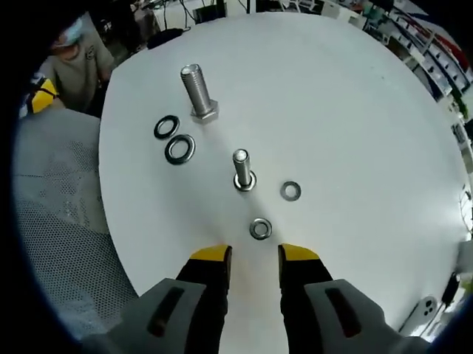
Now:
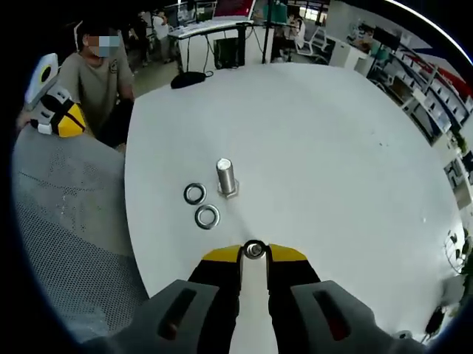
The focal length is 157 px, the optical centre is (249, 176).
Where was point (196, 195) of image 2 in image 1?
[168, 127]
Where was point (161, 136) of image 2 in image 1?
[136, 87]
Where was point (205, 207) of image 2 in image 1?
[177, 138]
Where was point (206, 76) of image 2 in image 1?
[184, 30]
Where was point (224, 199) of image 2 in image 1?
[200, 125]
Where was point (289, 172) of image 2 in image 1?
[281, 90]
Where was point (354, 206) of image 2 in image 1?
[367, 131]
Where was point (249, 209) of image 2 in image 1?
[232, 131]
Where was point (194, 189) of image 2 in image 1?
[166, 122]
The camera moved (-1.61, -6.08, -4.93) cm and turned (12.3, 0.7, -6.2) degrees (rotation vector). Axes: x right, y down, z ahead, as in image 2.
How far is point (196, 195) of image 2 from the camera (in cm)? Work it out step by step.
Same point in image 1: (168, 127)
Lens distortion: too large to triangulate
Estimated depth ≈ 22.3 cm
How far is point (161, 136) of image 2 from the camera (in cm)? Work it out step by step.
Same point in image 1: (136, 87)
Lens distortion: too large to triangulate
Estimated depth ≈ 28.1 cm
